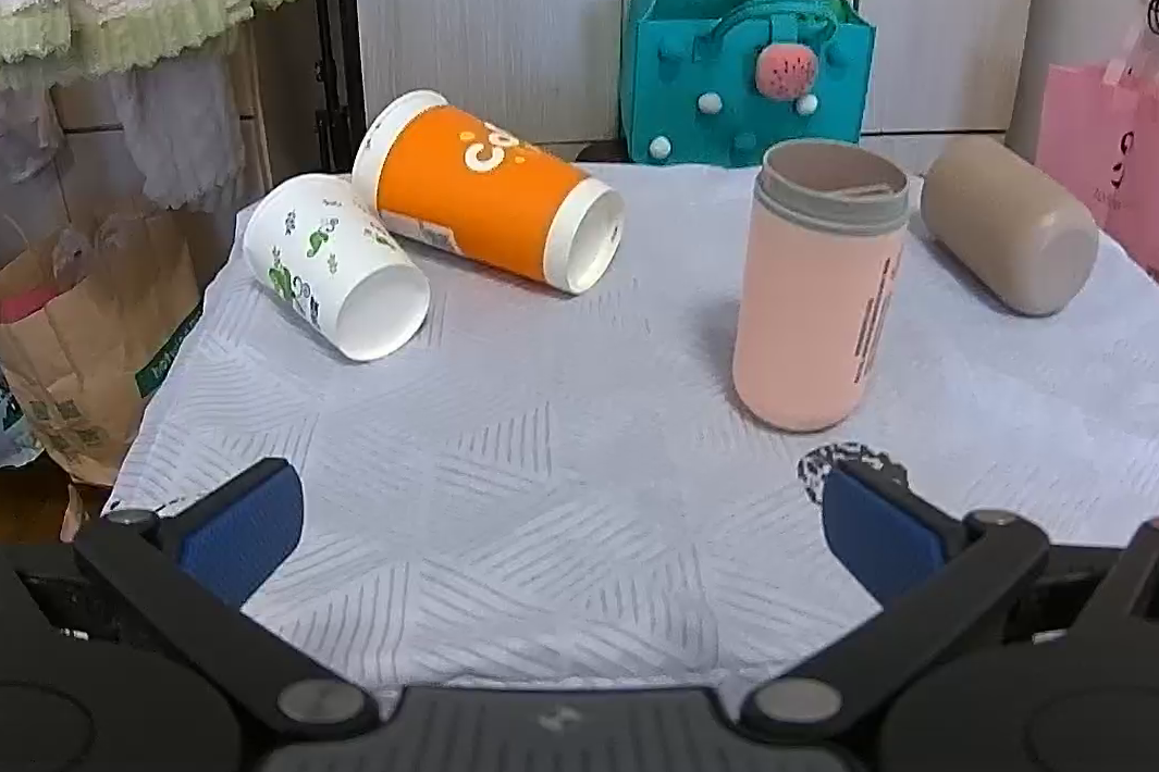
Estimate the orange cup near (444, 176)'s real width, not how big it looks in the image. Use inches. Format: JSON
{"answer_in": 2.8}
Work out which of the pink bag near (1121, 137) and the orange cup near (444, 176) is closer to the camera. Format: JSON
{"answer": "orange cup"}
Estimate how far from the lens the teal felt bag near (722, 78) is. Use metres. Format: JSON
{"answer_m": 0.916}
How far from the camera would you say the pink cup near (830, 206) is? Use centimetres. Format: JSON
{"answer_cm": 28.0}
